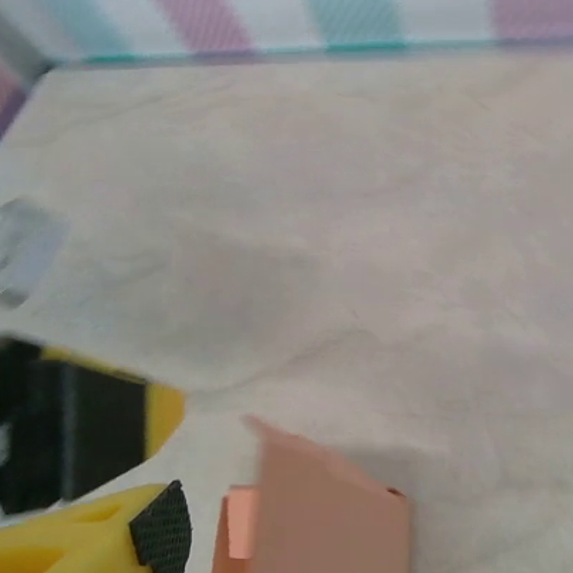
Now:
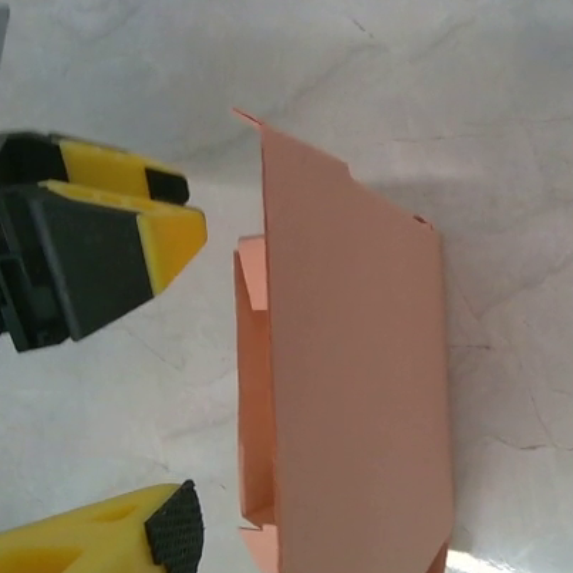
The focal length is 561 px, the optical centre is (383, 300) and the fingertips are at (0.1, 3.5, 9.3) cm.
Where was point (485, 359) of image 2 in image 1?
out of view
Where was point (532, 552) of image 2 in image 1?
out of view
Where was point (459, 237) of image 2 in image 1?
[427, 506]
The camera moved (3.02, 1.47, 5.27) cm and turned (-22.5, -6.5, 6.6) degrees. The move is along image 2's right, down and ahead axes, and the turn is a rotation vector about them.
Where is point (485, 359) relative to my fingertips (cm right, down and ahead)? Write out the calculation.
Same point in image 1: out of view, so can't triangulate
Depth ≈ 28.9 cm
Right of the camera = (x - centre x) * depth / focal length = (485 - 383) * 28.9 / 561 = 5.3 cm
Down from the camera = (y - centre y) * depth / focal length = (359 - 300) * 28.9 / 561 = 3.0 cm
From the fingertips = (right, down, depth) - fingertips = (5.3, 3.0, 28.9) - (0.1, 3.5, 9.3) = (5.2, -0.5, 19.6) cm
Between the fingers? no
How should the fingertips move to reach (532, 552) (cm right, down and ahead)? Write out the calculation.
Same point in image 1: out of view, so can't triangulate
Depth ≈ 27.5 cm
Right of the camera ≈ 7.4 cm
Down from the camera ≈ 12.5 cm
From the fingertips = (right, down, depth) - fingertips = (7.4, 12.5, 27.5) - (0.1, 3.5, 9.3) = (7.3, 9.0, 18.2) cm
Between the fingers? no
